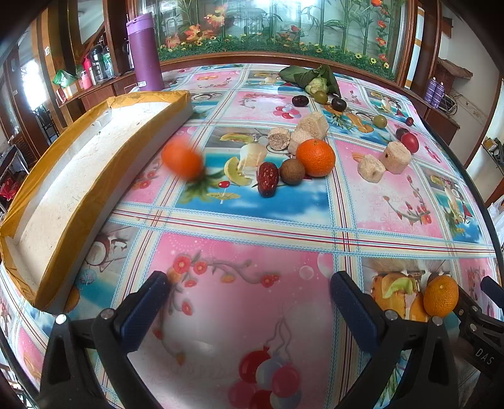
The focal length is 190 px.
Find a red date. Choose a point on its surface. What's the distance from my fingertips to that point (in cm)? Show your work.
Where the fingertips would meet: pixel (248, 267), depth ≈ 13.1 cm
Red date: pixel (268, 170), depth ≈ 14.3 cm
Ahead = object depth - fingertip depth = 14.3 - 13.1 = 1.2 cm
Right of the fingertips ≈ 1.5 cm
Down from the fingertips ≈ -6.9 cm
Distance = √(ahead² + right² + down²) = √(1.2² + 1.5² + (-6.9)²) = 7.2 cm
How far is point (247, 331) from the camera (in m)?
0.09
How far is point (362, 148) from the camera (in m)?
0.20
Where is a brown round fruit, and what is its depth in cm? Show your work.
Position in the image: (291, 170)
Edge pixels: (292, 158), (292, 184)
Apparent size = 184 - 158 = 26 px
Actual size ≈ 2.1 cm
Depth = focal length × actual size / apparent size = 190 × 2.1 / 26 = 15.3 cm
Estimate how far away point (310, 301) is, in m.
0.10
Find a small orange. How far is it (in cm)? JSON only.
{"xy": [317, 156], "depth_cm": 14.5}
